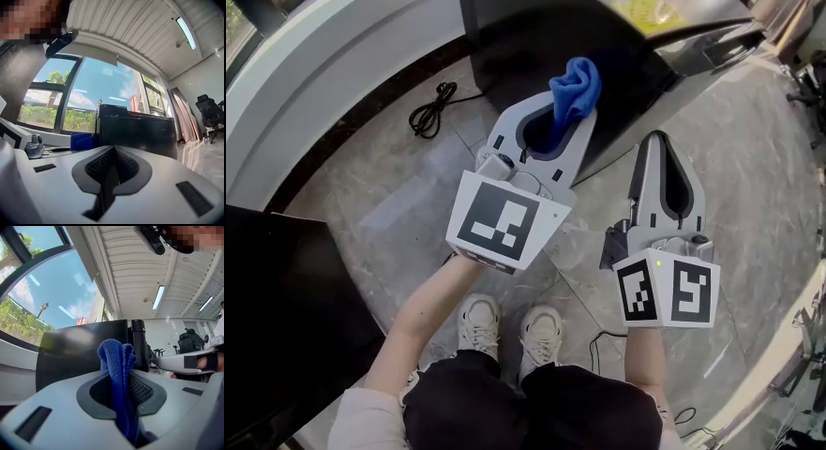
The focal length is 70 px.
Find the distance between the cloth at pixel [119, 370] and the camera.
0.07 metres
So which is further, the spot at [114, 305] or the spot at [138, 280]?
the spot at [114, 305]
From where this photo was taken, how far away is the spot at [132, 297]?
2.55 metres
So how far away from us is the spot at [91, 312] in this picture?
1.62 metres
